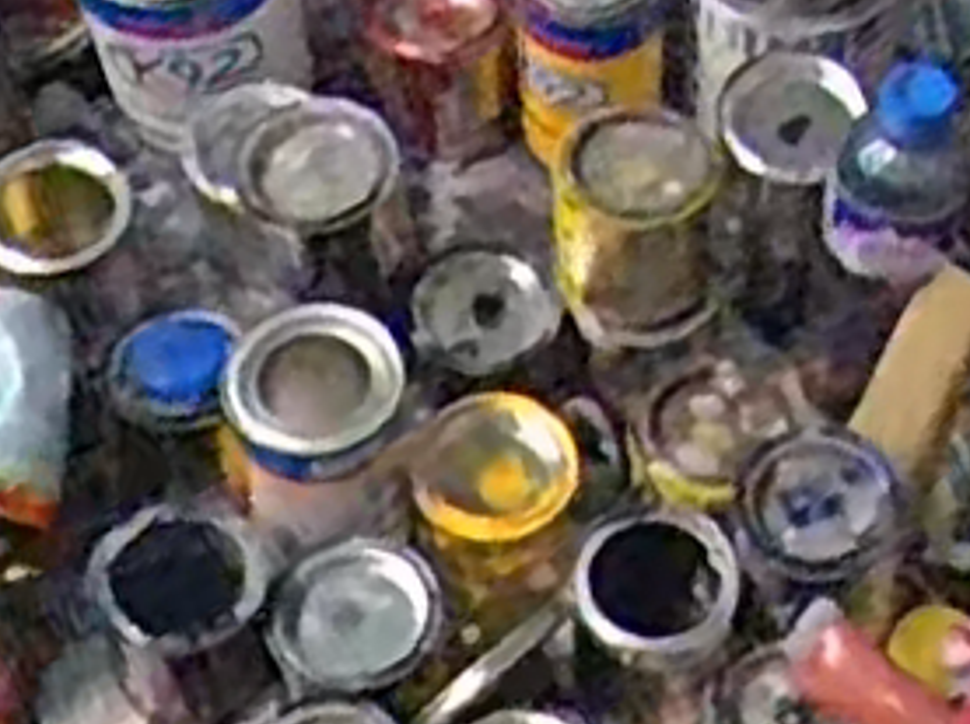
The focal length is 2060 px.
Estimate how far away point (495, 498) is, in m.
0.905
